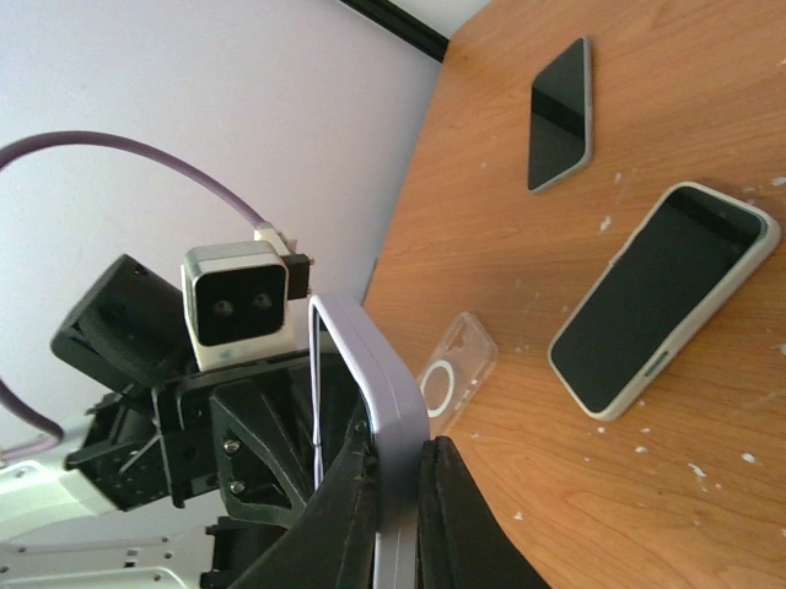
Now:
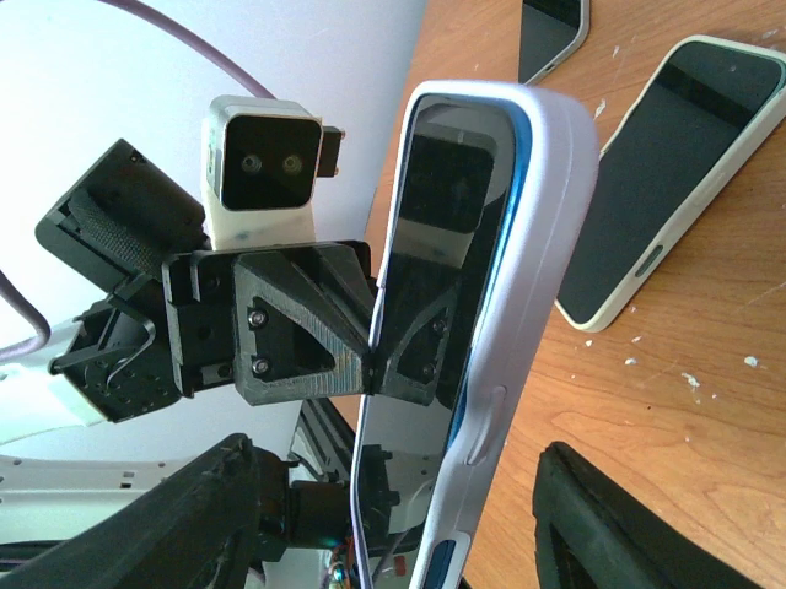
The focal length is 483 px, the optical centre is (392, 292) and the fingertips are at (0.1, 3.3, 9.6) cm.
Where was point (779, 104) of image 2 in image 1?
[761, 249]
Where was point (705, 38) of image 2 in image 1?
[697, 185]
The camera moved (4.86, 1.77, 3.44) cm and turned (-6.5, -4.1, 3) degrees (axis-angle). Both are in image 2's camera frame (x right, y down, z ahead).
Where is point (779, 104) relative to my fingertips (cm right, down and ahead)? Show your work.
Match in image 1: (761, 249)
Lens distortion: small
With the camera's turn undone = (761, 249) rotated by (6.5, 4.1, -3) degrees = (823, 167)
Shift in y = 167 − 104 = 63 px
Pixels from centre = 167 − 292 = -125 px
Depth = (focal length × move down − pixels from centre × move ahead) / shift = (483 × 1.77 − (-125) × 3.44) / 63 = (854.91 − (-430)) / 63 = 1284.91 / 63 = 20.4 cm
Right of the camera ≈ 16.6 cm
Down from the camera ≈ -8.0 cm
Offset = (right, down, depth) − fingertips = (16.6, -8.0, 20.4) − (0.1, 3.3, 9.6) = (16.5, -11.3, 10.8) cm
Between the fingers? no
